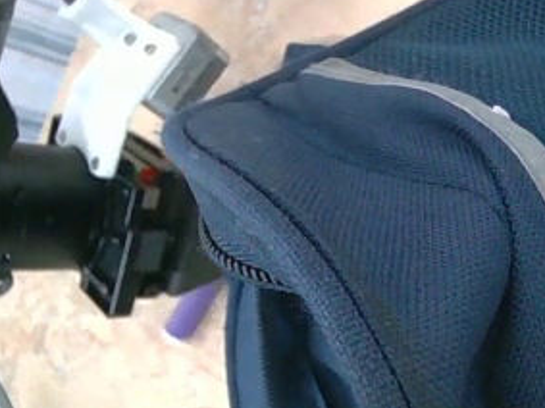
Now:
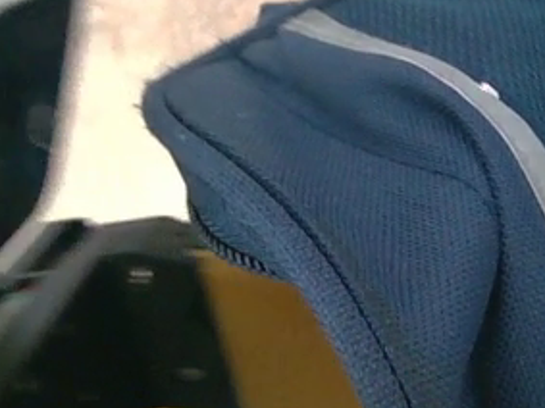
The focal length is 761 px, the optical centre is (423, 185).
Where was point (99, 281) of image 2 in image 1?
moved
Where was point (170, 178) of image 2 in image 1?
hidden
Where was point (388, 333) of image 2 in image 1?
on the gripper
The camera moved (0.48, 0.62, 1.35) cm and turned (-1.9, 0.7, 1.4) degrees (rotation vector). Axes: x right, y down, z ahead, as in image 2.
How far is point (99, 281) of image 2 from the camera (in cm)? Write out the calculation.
In image 1: it moved, so can't triangulate
Depth ≈ 14.9 cm
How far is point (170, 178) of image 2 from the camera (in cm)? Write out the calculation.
In image 1: hidden, so can't triangulate
Depth ≈ 44.8 cm
